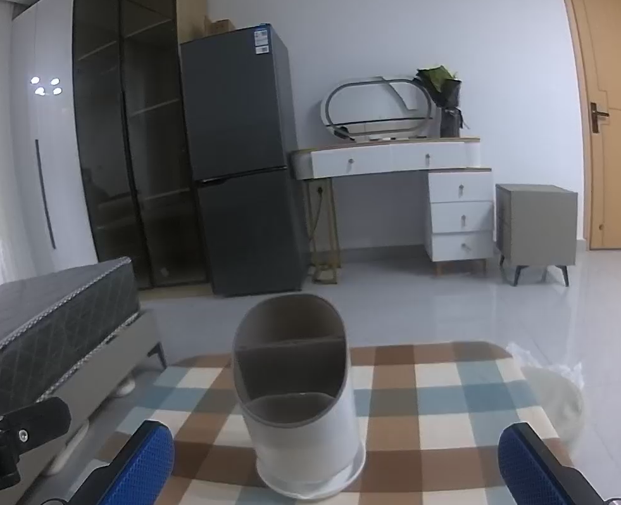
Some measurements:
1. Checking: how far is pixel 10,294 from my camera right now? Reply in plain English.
It's roughly 111.1 cm from the lens.
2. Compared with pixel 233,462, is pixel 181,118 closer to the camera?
no
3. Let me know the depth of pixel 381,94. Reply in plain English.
I'd estimate 217.9 cm.
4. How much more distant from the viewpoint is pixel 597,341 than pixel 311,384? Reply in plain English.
75.1 cm behind.
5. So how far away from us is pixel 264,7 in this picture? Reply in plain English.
Somewhere near 216.6 cm.
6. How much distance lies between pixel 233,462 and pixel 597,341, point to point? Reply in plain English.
Somewhere around 133.9 cm.
